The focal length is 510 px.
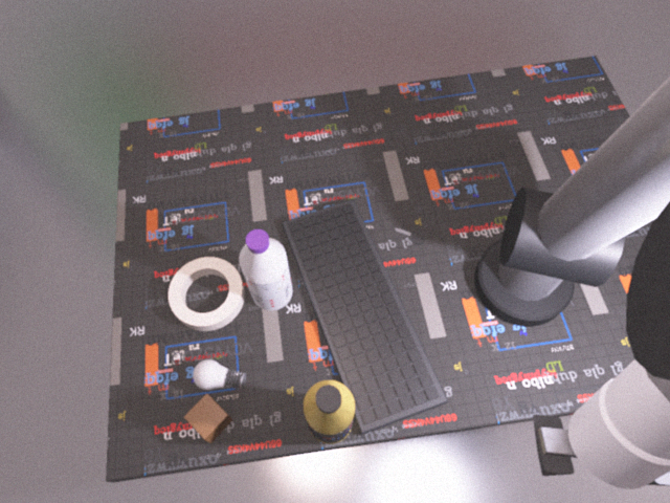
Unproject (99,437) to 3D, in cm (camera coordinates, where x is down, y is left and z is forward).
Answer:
(50.6, 64.0, 135.7)

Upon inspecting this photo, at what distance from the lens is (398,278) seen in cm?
82.4

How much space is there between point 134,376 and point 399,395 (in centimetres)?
39.1

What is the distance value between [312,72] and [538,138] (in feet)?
3.975

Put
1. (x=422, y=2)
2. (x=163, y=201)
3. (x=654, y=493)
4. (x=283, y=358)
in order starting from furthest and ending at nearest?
(x=422, y=2), (x=654, y=493), (x=163, y=201), (x=283, y=358)

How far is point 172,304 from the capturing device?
2.549 feet

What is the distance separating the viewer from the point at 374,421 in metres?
0.711

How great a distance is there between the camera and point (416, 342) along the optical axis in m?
0.762

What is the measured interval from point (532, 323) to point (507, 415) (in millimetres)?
138

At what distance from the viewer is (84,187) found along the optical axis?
172.9cm

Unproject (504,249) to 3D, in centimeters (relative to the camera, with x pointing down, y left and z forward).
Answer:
(-0.2, -22.5, 70.2)

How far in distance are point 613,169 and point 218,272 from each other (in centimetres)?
56.8

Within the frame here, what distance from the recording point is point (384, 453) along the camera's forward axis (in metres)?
1.347

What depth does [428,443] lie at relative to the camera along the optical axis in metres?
1.359

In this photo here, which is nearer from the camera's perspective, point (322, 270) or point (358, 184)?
point (322, 270)

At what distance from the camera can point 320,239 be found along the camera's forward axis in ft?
2.745

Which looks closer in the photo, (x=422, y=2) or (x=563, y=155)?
(x=563, y=155)
